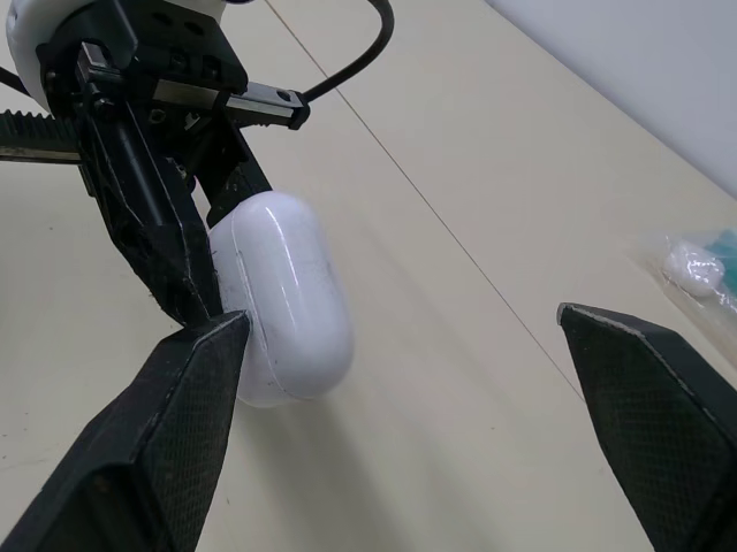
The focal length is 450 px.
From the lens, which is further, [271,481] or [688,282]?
[688,282]

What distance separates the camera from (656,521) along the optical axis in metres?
0.070

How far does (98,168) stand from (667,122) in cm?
66.3

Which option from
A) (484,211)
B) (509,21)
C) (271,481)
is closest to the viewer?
(271,481)

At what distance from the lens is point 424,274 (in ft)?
1.082

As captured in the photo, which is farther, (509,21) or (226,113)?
(509,21)

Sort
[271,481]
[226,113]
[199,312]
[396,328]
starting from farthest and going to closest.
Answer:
[396,328] > [271,481] > [226,113] > [199,312]

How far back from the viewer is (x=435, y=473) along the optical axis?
235 mm

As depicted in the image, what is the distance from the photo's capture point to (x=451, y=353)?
11.39 inches

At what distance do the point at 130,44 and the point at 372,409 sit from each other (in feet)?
0.656

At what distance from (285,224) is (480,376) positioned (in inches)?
8.26

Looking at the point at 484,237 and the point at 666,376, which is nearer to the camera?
the point at 666,376

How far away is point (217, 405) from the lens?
3.18 inches

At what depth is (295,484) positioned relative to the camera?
21.4 cm

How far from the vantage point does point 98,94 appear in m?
0.116

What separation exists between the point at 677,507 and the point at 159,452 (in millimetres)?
74

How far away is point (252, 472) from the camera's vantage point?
0.214m

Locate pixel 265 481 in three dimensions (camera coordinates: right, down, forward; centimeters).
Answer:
(-5.0, 9.6, 21.2)

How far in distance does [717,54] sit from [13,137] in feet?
2.183

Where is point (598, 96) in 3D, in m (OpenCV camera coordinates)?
(0.314, -0.252, 0.615)

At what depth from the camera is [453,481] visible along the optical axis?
23.4cm

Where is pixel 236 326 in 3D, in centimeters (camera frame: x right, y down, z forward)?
(-2.6, 0.9, 8.8)

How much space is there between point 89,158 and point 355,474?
0.589 feet
